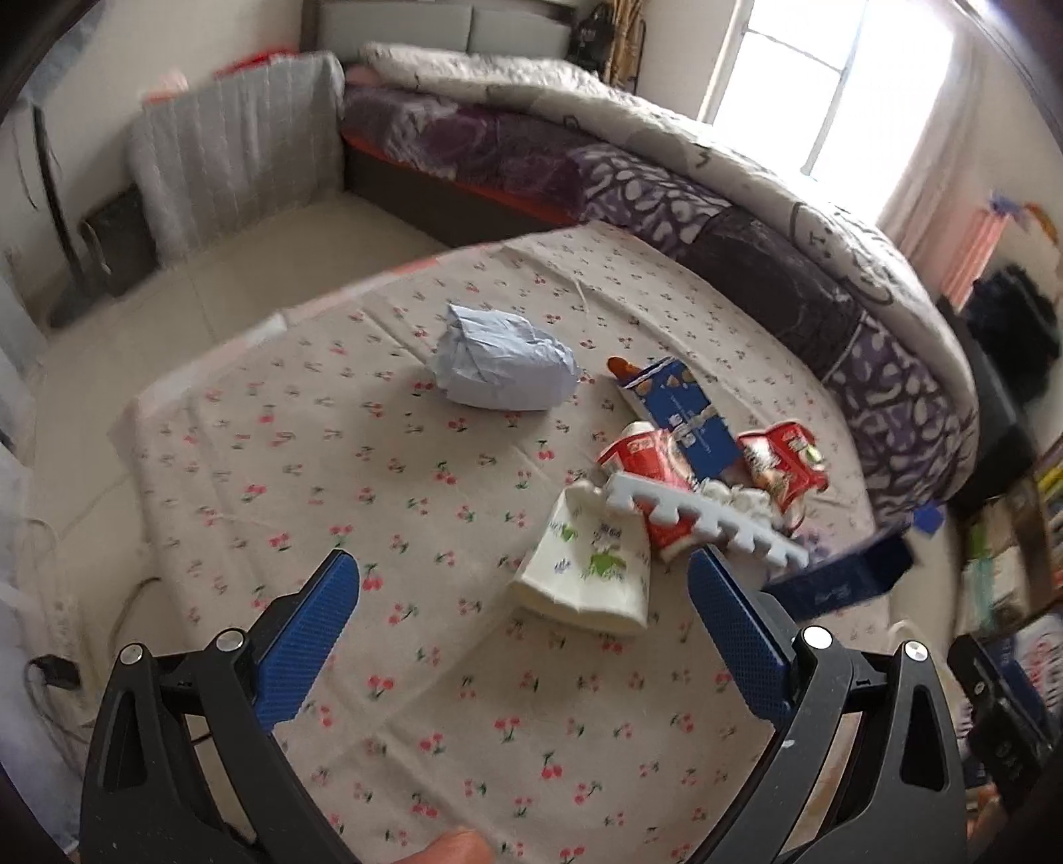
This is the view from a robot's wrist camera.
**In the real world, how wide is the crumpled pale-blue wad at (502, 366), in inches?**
Approximately 2.9 inches.

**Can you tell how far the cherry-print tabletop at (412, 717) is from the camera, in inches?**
It's about 7.1 inches away.

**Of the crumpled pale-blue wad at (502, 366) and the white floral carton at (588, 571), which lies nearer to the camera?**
The white floral carton, by the look of it.

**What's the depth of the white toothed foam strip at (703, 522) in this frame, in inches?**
Around 8.7 inches.

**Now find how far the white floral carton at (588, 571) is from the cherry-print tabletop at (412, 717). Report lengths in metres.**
I get 0.131 metres.

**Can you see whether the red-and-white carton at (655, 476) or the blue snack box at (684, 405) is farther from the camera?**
The blue snack box, I'd say.

